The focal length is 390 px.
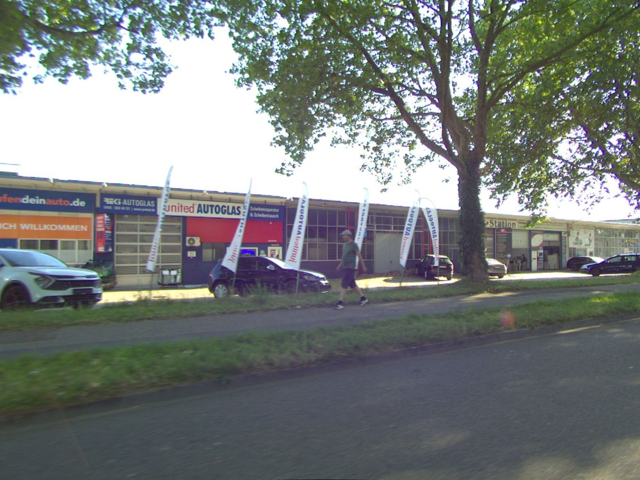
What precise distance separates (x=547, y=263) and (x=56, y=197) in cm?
4620

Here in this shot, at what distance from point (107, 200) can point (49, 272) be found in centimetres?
1337

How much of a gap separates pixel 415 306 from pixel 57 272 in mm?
8154

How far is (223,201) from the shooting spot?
24.1 metres

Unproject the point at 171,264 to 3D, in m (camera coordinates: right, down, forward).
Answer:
(-8.13, 1.30, 21.75)

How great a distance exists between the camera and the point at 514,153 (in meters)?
19.9

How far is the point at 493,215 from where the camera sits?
3723cm

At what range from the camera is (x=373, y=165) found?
57.6ft

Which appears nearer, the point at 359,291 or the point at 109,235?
the point at 359,291

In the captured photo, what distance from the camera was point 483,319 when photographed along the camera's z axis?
7.35m

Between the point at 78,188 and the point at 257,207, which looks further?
the point at 257,207

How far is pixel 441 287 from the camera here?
11760 mm

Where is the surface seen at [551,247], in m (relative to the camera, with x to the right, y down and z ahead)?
(29.68, 0.85, 50.11)

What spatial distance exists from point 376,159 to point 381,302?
9886mm

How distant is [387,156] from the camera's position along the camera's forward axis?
742 inches

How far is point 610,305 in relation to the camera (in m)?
9.54

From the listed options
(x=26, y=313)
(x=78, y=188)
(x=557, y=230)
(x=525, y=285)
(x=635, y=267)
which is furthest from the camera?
(x=557, y=230)

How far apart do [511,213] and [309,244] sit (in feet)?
73.6

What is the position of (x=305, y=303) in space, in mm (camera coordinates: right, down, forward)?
(-324, 1395, 8938)

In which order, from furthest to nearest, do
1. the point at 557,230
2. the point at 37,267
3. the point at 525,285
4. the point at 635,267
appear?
the point at 557,230, the point at 635,267, the point at 525,285, the point at 37,267

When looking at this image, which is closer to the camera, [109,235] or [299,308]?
[299,308]

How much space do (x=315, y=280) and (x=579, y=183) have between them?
73.2 ft

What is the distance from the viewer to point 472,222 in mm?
13637
